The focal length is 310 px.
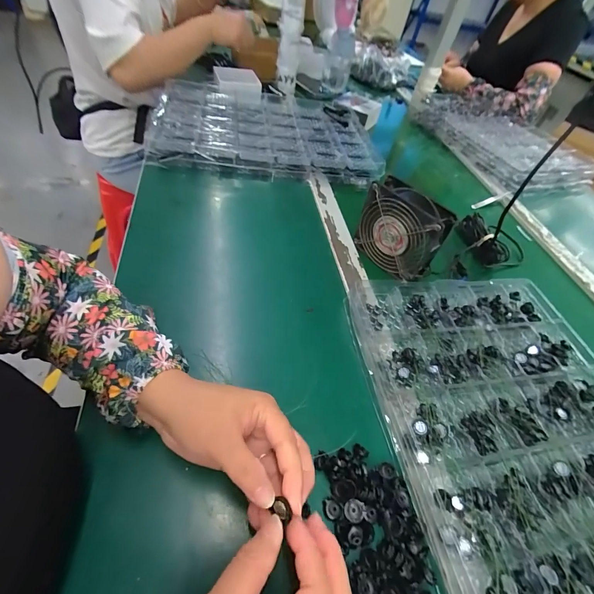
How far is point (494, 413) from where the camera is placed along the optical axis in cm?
34.5

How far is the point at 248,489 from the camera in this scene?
19.5 centimetres

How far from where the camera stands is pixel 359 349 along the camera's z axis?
379 millimetres

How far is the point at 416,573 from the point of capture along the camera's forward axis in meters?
0.248

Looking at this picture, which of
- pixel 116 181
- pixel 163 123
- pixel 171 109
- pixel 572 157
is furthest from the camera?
pixel 116 181

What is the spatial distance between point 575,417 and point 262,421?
1.226ft

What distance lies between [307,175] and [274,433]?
50.7cm

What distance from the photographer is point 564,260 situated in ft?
1.940

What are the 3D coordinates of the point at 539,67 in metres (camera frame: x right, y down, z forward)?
(0.836, -0.793, 1.069)

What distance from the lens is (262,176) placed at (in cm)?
58.7

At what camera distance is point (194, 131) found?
0.601 metres

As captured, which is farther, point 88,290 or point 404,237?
point 404,237

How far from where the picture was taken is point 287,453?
0.210 meters

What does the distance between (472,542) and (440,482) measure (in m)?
0.046

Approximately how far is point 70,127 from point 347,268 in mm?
1029

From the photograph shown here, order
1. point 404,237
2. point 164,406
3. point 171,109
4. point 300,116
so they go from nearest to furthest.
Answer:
point 164,406 < point 404,237 < point 171,109 < point 300,116

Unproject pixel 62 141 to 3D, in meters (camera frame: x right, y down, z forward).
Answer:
(-1.397, -0.928, 1.845)

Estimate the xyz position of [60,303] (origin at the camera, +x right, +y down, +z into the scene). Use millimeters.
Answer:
(-207, 6, 271)

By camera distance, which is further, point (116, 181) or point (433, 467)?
point (116, 181)

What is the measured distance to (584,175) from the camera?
802mm

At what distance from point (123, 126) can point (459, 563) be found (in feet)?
3.739

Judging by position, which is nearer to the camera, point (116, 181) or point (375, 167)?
point (375, 167)

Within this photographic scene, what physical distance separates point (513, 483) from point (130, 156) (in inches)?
43.38
